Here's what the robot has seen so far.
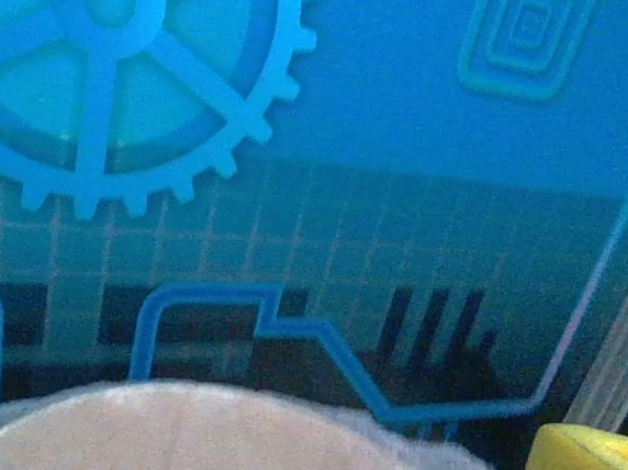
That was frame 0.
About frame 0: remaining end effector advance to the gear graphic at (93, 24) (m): 0.32
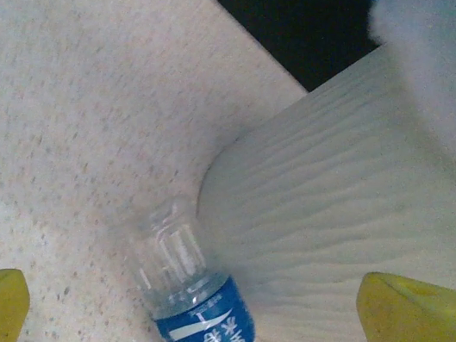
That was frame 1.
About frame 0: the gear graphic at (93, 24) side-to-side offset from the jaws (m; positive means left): 0.09
